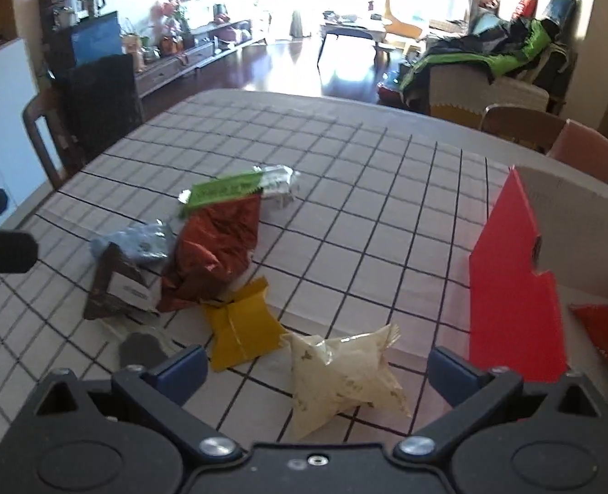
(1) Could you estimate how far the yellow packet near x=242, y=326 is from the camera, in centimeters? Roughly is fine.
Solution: 22
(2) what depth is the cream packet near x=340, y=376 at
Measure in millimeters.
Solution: 176
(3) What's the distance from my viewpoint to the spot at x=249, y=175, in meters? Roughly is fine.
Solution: 0.33
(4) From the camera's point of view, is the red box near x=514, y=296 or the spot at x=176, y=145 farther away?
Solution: spot at x=176, y=145
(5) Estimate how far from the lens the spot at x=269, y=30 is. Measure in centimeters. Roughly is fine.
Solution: 376
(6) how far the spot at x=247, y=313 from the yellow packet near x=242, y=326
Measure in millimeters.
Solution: 9
